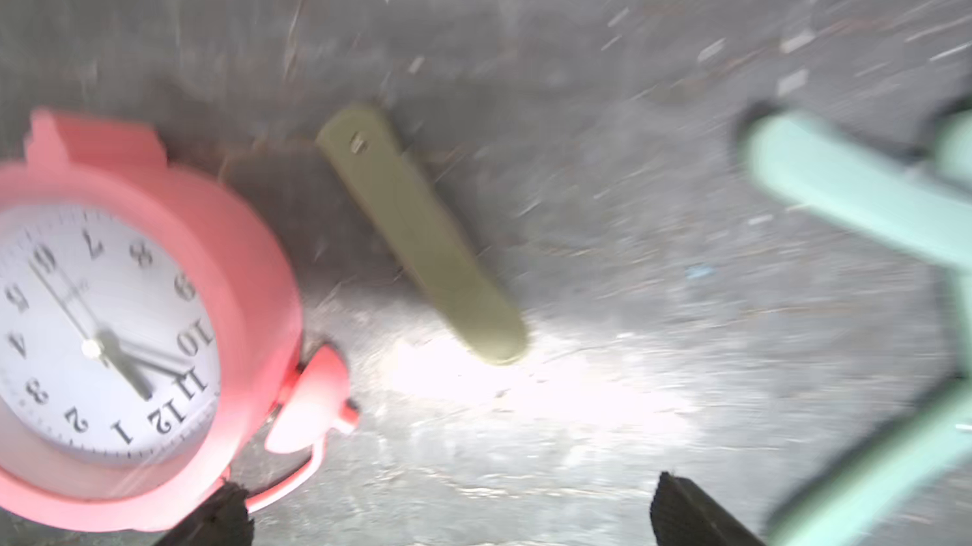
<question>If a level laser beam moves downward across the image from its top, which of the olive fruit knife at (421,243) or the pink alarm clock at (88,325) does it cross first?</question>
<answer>the olive fruit knife</answer>
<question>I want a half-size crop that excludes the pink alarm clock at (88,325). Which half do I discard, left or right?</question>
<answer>left</answer>
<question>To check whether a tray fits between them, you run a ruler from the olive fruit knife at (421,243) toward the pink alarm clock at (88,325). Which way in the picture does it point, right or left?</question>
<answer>left</answer>
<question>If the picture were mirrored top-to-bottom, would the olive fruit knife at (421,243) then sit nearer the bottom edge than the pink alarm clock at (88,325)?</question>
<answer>yes</answer>
